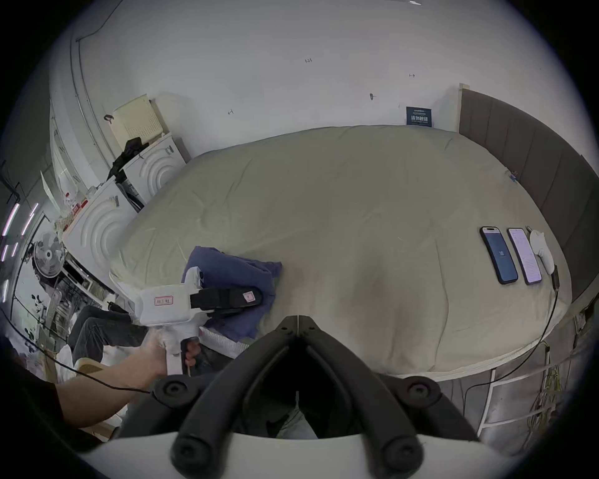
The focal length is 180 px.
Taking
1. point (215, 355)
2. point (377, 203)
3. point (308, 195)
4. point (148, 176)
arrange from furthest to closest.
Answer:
point (148, 176) → point (308, 195) → point (377, 203) → point (215, 355)

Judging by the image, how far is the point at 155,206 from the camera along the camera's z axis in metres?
0.792

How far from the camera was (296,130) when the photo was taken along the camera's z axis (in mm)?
1076

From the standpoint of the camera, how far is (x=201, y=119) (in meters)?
1.092

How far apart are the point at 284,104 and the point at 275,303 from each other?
3.914ft

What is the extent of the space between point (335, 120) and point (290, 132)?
1.059ft

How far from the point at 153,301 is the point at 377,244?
426 millimetres

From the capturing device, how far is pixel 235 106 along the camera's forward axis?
99.1cm

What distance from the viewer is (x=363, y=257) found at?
1.062 feet

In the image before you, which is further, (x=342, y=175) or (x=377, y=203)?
(x=342, y=175)

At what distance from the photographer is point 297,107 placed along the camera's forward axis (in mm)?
948

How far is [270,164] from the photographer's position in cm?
69.1

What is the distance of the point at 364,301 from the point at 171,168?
1.657 m

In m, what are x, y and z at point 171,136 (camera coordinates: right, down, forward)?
(-1.125, -0.908, 1.111)

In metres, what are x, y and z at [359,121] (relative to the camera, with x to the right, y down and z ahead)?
(0.381, -0.757, 0.930)

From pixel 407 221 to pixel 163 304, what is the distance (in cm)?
50.4

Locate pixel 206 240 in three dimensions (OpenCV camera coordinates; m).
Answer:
(-0.268, 0.003, 0.464)

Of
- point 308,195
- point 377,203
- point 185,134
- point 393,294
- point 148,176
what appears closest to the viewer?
point 393,294

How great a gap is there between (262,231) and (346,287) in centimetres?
24.2

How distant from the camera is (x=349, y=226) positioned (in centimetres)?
37.9

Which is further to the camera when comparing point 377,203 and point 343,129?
point 343,129

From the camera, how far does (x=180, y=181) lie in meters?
0.918
